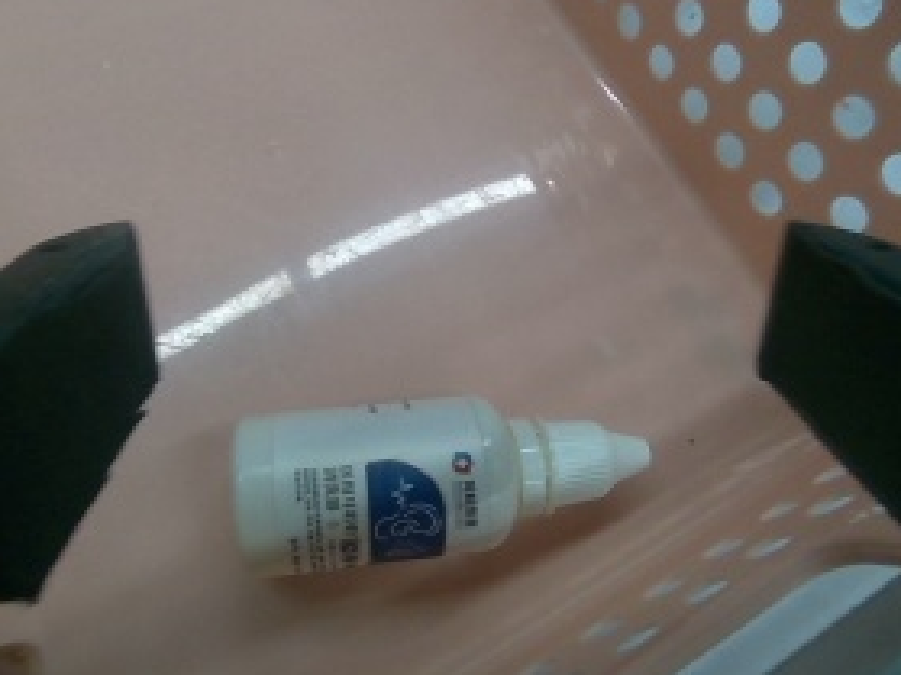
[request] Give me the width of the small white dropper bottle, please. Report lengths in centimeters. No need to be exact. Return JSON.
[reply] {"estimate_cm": 3}
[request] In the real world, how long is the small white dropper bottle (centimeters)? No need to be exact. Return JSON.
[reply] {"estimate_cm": 8}
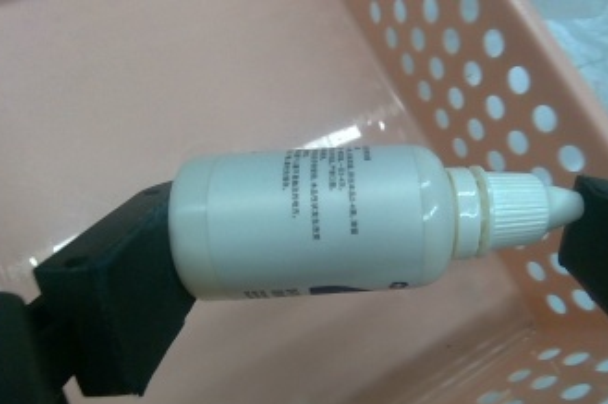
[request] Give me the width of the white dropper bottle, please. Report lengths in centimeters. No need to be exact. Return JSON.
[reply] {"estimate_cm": 3}
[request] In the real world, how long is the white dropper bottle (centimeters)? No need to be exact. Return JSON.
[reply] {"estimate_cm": 8}
